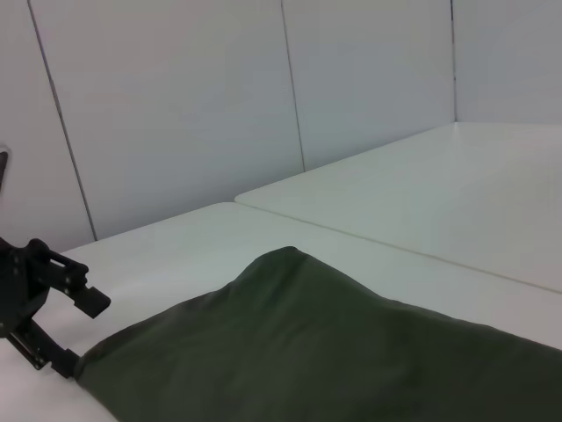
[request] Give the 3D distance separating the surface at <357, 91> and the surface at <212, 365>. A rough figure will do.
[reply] I get 30 in.
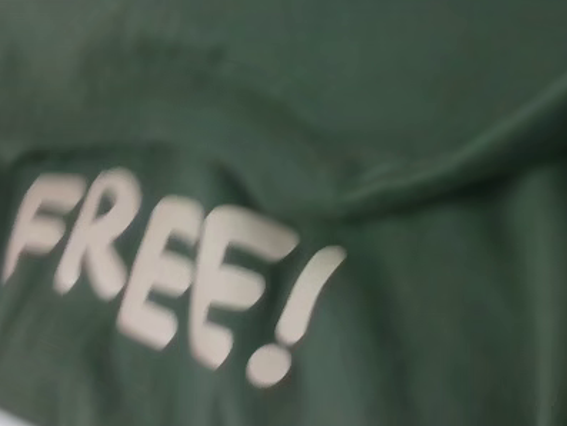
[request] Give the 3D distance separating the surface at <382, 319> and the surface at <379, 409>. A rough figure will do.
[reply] I get 1 in.
